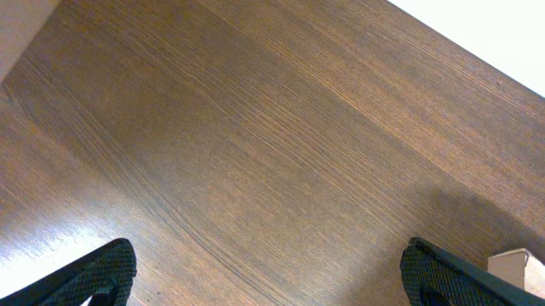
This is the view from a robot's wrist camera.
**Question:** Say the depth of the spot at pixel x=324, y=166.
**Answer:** 364 mm.

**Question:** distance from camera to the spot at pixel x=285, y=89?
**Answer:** 375 mm.

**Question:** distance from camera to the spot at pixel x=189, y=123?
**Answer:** 380 mm.

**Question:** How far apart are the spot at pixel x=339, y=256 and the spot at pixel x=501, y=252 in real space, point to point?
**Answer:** 203 mm.

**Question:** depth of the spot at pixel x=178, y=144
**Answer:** 378 mm.

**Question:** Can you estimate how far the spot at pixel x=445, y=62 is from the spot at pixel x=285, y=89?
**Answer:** 216 mm.

